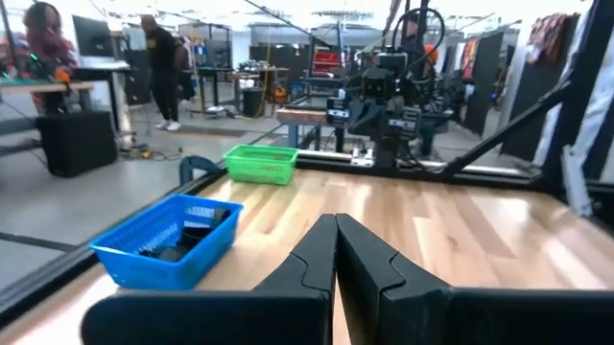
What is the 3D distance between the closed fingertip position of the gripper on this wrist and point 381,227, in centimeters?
41.8

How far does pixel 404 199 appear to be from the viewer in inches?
24.46

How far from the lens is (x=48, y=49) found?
319.6cm

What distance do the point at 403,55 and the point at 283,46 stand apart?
4.548 meters

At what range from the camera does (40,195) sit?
2596mm

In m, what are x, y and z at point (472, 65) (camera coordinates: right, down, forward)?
(2.311, -1.551, 4.359)

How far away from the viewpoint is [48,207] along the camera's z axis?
94.56 inches

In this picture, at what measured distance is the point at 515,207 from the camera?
606mm

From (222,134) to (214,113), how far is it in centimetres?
115.3

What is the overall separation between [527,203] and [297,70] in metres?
4.620

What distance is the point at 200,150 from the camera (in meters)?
3.907

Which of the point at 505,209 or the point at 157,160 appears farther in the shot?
the point at 157,160

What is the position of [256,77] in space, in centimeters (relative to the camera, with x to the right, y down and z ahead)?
(-85.9, -160.8, 508.6)

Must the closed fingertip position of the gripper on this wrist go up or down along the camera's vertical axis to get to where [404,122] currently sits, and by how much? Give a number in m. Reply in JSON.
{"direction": "up", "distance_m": 0.114}

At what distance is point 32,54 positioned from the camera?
10.115ft

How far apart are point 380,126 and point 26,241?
8.020 ft

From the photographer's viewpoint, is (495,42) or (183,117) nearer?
(495,42)

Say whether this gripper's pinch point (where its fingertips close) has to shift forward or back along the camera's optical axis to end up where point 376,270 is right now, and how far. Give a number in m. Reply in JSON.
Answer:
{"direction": "back", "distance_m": 0.044}

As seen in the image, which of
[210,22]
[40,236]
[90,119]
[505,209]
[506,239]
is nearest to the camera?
[506,239]

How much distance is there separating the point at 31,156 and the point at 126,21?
2171mm

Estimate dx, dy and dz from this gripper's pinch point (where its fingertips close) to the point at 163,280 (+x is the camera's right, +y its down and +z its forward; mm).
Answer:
(-157, 87, 203)

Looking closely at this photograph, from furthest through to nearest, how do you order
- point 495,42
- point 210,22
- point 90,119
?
1. point 210,22
2. point 495,42
3. point 90,119

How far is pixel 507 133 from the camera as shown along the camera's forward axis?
2.199 feet

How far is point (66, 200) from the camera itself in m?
2.526

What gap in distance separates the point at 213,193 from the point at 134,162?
11.223ft

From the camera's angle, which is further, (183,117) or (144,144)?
(183,117)

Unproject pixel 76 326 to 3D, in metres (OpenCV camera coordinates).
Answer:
(-0.222, 0.144, 0.293)
